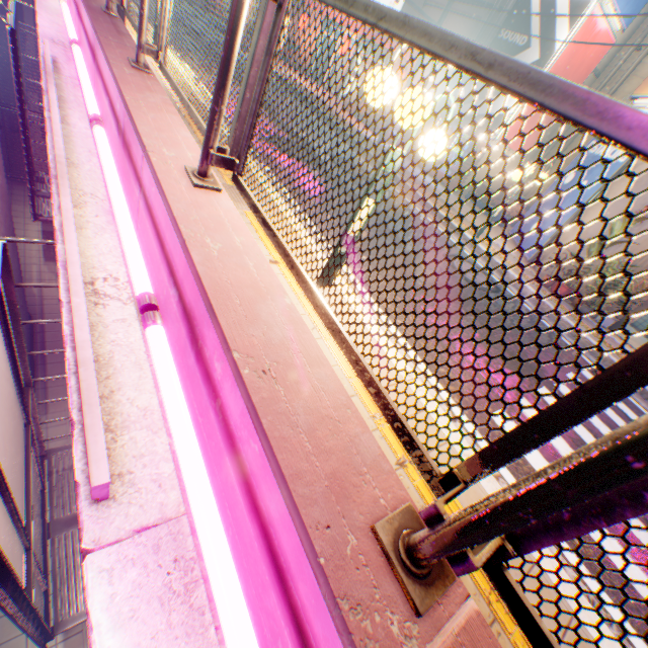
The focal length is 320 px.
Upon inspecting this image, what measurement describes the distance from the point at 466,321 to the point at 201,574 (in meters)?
5.26

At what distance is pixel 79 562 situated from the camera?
475 centimetres

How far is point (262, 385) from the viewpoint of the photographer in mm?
1324

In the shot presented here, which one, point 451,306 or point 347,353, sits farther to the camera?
point 451,306

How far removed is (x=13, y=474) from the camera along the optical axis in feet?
9.36

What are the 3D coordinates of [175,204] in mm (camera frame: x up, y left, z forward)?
(739, 913, 1995)

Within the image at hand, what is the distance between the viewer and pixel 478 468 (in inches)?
41.8

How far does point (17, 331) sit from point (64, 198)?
208 centimetres

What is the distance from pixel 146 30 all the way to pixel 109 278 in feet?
9.69

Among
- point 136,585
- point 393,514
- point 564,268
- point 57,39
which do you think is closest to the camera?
point 393,514

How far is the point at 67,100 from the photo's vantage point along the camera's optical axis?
4027mm

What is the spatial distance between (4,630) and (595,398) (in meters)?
8.19

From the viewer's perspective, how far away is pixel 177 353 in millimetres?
1961

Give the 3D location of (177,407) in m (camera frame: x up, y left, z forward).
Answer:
(-0.34, 0.60, 1.33)

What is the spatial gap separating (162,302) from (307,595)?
6.05 ft

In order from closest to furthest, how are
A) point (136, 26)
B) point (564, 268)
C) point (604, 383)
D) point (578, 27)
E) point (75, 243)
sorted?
point (604, 383)
point (75, 243)
point (136, 26)
point (564, 268)
point (578, 27)

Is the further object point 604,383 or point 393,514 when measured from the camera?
point 393,514

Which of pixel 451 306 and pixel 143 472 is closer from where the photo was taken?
pixel 143 472

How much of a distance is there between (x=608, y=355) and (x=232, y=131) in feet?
28.3

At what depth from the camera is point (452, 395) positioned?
395 cm

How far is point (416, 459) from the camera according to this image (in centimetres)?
125

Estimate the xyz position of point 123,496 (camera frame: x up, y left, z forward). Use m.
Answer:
(-0.80, 0.93, 1.50)

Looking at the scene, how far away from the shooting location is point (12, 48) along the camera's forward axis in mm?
6621
